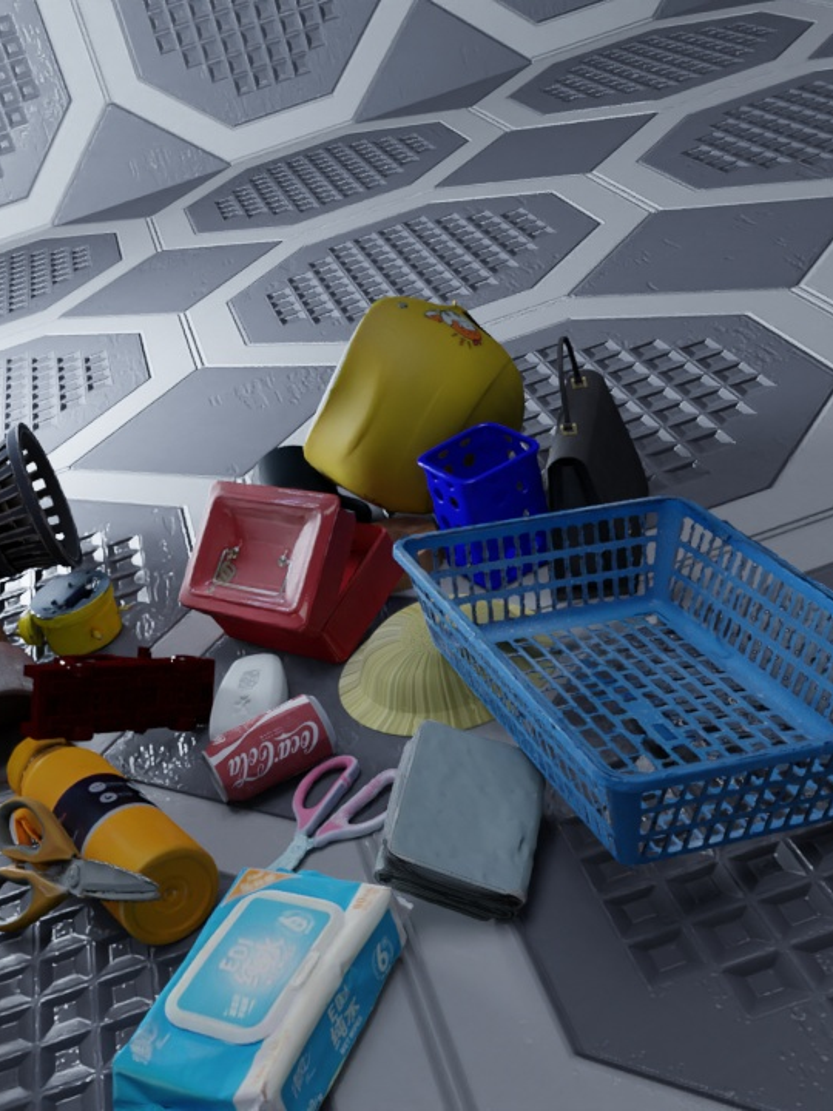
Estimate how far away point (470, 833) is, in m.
0.916
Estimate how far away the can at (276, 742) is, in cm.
109.3
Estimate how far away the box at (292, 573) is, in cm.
126.2
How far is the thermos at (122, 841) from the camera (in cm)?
105.1
